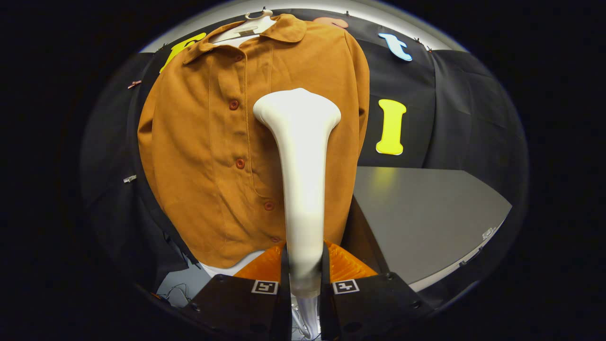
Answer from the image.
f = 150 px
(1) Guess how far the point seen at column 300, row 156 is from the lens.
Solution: 12.6 cm.
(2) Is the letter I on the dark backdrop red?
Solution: No, the letter I is yellow.
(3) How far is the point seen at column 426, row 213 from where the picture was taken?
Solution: 17.0 cm.
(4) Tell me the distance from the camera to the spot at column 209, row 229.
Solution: 23.8 cm.
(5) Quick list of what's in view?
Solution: Brown buttoned shirt, white flared-head tool, gripper fingers, colourful letters, dark fabric, grey flat surface
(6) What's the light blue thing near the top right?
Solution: A letter t
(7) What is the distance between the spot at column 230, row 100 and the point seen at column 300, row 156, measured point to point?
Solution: 15.5 cm.
